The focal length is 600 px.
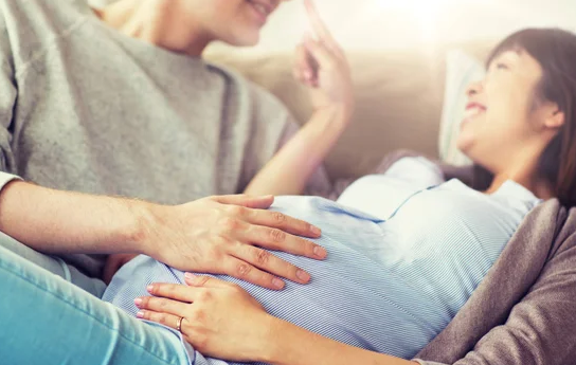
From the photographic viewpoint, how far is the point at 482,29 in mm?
1332

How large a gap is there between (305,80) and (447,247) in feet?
2.09

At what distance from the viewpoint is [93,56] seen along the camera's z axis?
3.85 ft

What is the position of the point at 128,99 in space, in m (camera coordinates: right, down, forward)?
(-0.32, -0.16, 1.19)

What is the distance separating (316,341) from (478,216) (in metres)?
0.37

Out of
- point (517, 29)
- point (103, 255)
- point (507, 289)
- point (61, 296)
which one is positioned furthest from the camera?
point (517, 29)

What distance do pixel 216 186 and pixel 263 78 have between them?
391 mm

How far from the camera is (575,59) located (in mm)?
1131

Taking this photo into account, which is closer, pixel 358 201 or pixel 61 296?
pixel 61 296

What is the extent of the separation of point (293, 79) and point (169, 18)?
337mm

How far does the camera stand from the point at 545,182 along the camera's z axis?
112cm

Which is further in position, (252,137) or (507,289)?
(252,137)

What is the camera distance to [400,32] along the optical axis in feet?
4.59

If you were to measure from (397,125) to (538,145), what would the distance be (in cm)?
35

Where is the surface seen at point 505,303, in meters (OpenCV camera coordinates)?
(0.31, 0.17, 0.86)

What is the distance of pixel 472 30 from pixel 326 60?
0.33 metres

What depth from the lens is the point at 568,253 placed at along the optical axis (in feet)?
2.93

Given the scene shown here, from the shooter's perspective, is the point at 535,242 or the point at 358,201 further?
the point at 358,201

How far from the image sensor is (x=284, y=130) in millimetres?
1399

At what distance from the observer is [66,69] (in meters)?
1.10

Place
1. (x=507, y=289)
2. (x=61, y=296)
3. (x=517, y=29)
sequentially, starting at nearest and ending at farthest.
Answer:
(x=61, y=296) → (x=507, y=289) → (x=517, y=29)

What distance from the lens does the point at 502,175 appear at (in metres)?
1.15

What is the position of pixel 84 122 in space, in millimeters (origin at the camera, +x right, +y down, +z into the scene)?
(-373, -110, 1097)
